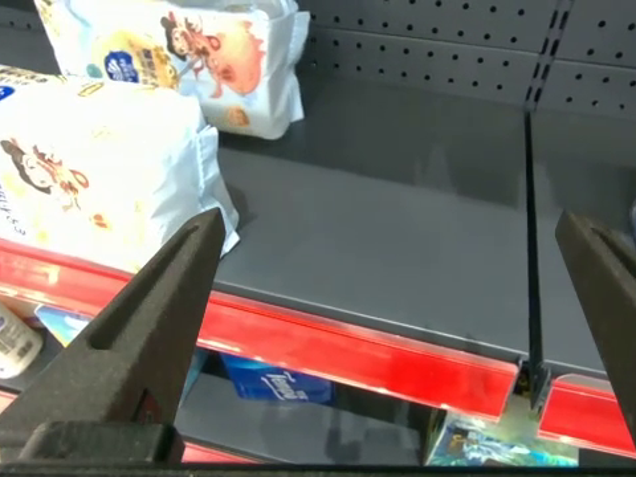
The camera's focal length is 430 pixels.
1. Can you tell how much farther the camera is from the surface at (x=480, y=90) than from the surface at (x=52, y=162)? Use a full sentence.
Relative to the surface at (x=52, y=162), the surface at (x=480, y=90) is further back by 20.0 cm.
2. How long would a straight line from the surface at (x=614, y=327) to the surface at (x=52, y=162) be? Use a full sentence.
The surface at (x=52, y=162) lies at a distance from the surface at (x=614, y=327) of about 26.4 cm.
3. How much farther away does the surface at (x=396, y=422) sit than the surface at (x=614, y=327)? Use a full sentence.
The offset in depth of the surface at (x=396, y=422) relative to the surface at (x=614, y=327) is 57.1 cm.
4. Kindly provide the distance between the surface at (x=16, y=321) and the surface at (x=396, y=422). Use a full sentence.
Measured point to point, the surface at (x=16, y=321) and the surface at (x=396, y=422) are 60.4 cm apart.
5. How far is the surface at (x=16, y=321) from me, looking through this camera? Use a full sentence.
The camera is separated from the surface at (x=16, y=321) by 69.9 cm.
